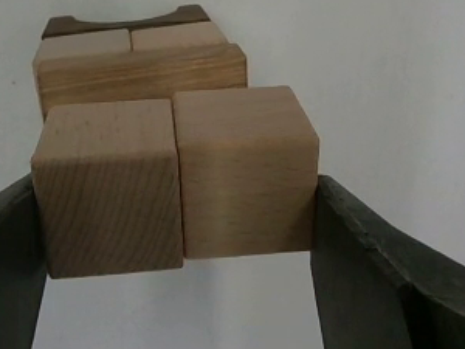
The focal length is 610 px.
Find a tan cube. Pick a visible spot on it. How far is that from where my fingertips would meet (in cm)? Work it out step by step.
Where the fingertips would meet: pixel (181, 187), depth: about 14.9 cm
Tan cube: pixel (247, 141), depth: about 12.7 cm
Ahead = object depth - fingertip depth = 12.7 - 14.9 = -2.2 cm
Right of the fingertips: about 1.4 cm
Down from the fingertips: about -1.2 cm
Distance = sqrt(ahead^2 + right^2 + down^2) = sqrt((-2.2)^2 + 1.4^2 + (-1.2)^2) = 2.9 cm
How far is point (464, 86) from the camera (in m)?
0.27
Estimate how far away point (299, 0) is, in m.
0.25
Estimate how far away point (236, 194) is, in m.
0.13
